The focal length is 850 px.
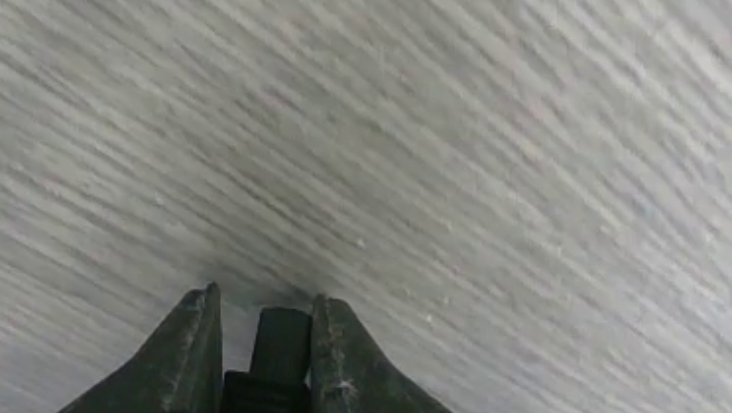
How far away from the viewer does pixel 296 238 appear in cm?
14.3

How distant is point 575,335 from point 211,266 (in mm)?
69

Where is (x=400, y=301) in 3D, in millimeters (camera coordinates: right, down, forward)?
(6, 17, 154)

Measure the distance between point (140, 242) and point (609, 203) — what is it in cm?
7.7

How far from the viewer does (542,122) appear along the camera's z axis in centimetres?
13.1

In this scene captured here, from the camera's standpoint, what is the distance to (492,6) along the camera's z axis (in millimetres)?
118

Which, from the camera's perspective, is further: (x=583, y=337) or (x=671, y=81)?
(x=583, y=337)

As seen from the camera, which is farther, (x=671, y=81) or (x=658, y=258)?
(x=658, y=258)

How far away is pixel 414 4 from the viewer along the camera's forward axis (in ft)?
0.38

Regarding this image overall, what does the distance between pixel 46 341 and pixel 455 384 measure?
0.08 metres

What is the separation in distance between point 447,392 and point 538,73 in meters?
0.07

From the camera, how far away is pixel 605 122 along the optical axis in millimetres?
131

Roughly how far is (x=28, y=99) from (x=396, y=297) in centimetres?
7.1

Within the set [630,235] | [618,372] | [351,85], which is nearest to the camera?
[351,85]

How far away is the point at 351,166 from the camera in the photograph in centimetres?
13.4

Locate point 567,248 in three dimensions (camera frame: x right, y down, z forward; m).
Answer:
(0.033, 0.007, 0.148)

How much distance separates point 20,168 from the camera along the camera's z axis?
0.428 ft

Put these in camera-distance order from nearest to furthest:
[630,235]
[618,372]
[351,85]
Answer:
[351,85]
[630,235]
[618,372]

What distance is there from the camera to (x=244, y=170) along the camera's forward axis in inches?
5.25

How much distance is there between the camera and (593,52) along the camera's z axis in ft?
0.41

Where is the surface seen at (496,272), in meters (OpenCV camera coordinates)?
(0.022, 0.011, 0.151)

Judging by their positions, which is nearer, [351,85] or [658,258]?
[351,85]

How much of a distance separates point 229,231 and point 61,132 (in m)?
0.03
